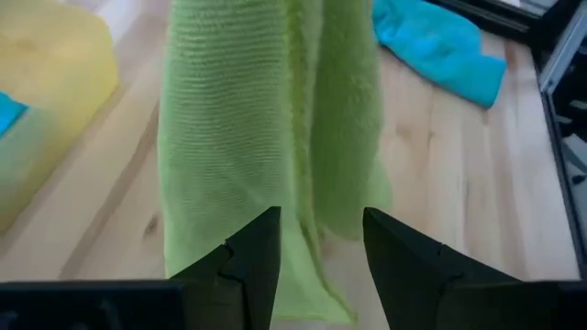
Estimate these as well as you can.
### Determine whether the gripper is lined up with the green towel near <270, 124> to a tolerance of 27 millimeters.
no

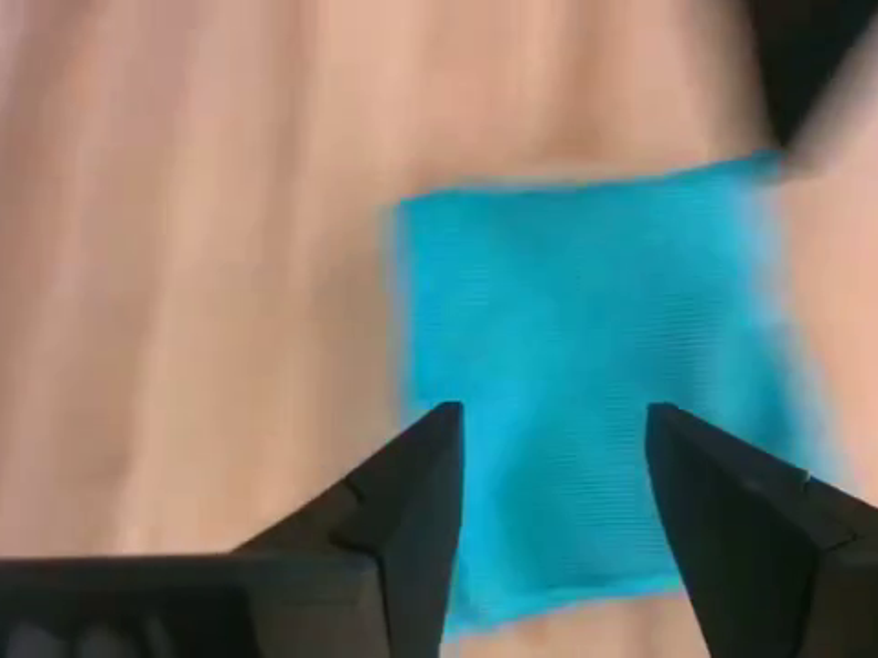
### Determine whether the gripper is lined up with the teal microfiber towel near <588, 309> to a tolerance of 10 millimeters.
no

